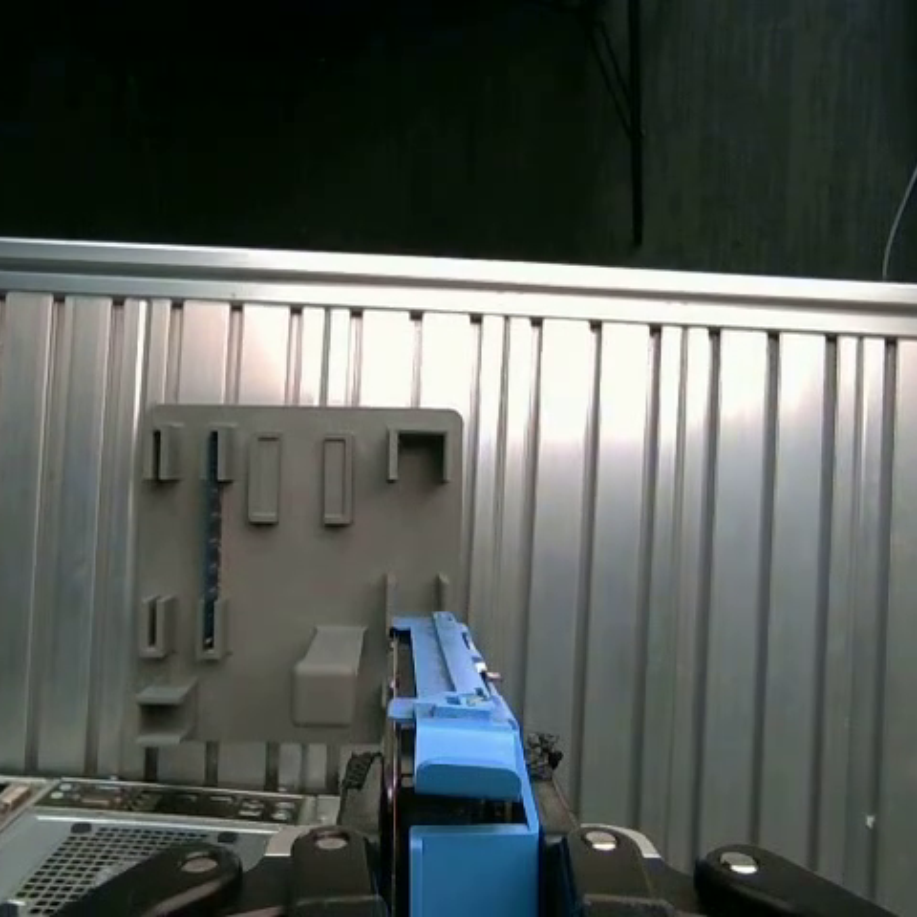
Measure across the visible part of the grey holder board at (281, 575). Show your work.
Physical size ≈ 20.6 cm
Edge pixels: (138, 575), (459, 575)
Size in the image = 459 - 138 = 321 px
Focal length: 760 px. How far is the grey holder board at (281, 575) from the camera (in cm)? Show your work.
Distance from the camera = focal length * physical size / size in the image = 760 * 20.6 / 321 = 48.8 cm
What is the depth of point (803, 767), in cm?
49.3
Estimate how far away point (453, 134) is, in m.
1.28
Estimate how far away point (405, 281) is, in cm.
49.7
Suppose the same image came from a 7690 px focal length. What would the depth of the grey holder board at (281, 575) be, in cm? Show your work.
Distance from the camera = focal length * physical size / size in the image = 7690 * 20.6 / 321 = 493.5 cm
